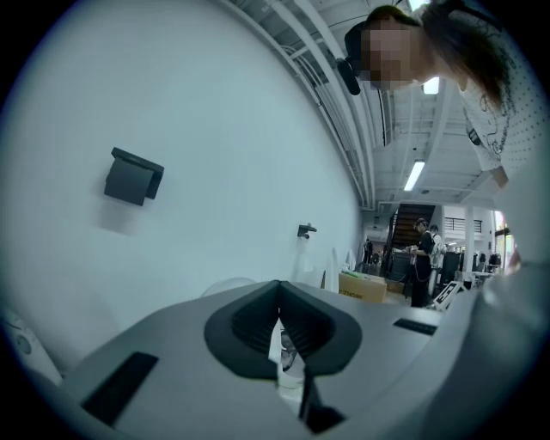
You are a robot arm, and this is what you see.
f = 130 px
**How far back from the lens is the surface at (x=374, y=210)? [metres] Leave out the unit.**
4.294

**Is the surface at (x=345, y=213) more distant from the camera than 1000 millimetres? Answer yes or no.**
Yes

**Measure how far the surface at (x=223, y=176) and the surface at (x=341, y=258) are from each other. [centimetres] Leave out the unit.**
248.6

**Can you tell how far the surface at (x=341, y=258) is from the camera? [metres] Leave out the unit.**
2.298

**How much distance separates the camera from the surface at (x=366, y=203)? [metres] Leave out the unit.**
3.681

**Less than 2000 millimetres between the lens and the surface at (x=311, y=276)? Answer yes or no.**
Yes

